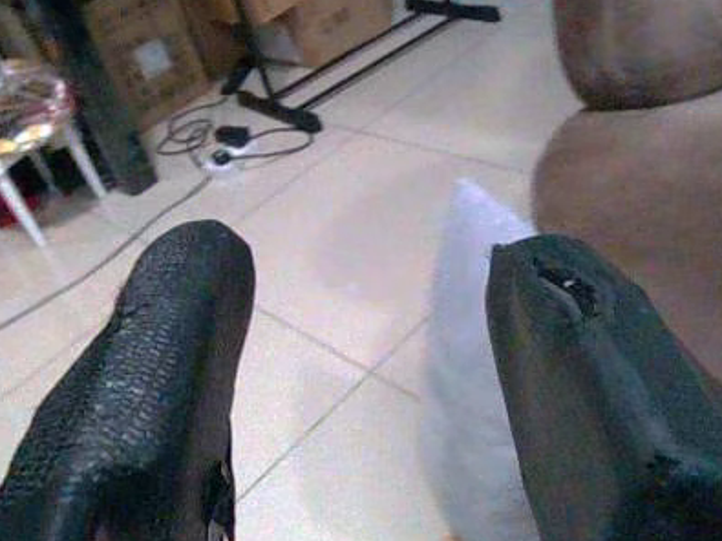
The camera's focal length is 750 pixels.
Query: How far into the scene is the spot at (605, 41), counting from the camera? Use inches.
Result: about 33.9 in
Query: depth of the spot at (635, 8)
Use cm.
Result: about 83.9 cm
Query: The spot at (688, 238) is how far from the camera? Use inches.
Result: about 27.4 in
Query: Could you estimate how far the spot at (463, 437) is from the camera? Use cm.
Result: about 83.0 cm
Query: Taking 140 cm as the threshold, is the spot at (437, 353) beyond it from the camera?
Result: no
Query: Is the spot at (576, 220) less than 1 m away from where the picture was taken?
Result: yes
